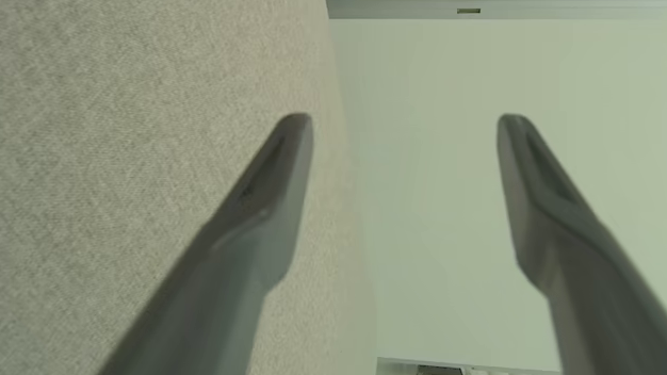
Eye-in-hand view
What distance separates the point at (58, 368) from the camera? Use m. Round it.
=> The point at (58, 368) sits about 0.18 m away.
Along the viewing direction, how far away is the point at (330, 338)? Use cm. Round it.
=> About 54 cm from the camera.
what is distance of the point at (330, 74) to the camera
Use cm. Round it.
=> That's 47 cm.
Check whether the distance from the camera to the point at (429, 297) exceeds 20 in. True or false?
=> True
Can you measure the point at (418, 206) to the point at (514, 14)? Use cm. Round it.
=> Around 41 cm, point to point.
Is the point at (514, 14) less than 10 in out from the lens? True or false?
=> False
